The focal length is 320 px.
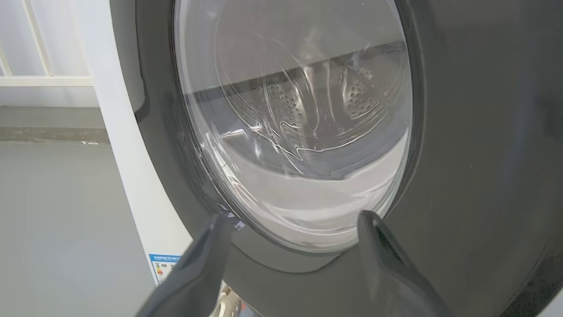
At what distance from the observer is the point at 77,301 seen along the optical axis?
0.667 meters

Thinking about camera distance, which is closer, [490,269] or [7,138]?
[490,269]

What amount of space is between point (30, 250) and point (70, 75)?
0.837 m

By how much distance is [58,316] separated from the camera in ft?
2.083

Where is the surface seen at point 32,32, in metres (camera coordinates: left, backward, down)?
(0.953, -1.269, -0.484)

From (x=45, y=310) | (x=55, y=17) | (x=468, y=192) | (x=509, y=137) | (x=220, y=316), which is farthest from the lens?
(x=55, y=17)

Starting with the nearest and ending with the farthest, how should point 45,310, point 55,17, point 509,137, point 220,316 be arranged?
point 509,137
point 220,316
point 45,310
point 55,17

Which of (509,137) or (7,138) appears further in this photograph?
(7,138)

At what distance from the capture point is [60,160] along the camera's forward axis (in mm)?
1246

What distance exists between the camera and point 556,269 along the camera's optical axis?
121mm

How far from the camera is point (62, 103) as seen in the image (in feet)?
4.936

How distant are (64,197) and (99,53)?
762mm

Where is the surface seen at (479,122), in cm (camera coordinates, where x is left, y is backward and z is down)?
(-8.5, -13.2, -1.5)

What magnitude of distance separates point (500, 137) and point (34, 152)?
5.191ft

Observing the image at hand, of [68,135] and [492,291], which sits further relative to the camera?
[68,135]

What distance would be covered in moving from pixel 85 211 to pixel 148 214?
0.522 metres

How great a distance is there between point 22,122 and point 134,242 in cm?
98.1

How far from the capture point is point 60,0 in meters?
1.209

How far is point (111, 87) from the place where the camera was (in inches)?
17.86

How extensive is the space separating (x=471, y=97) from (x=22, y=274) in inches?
37.03

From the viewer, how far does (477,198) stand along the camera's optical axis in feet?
0.461

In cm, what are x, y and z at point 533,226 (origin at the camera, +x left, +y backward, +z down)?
(-10.3, -12.3, 2.8)

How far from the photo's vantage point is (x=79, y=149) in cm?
132.2
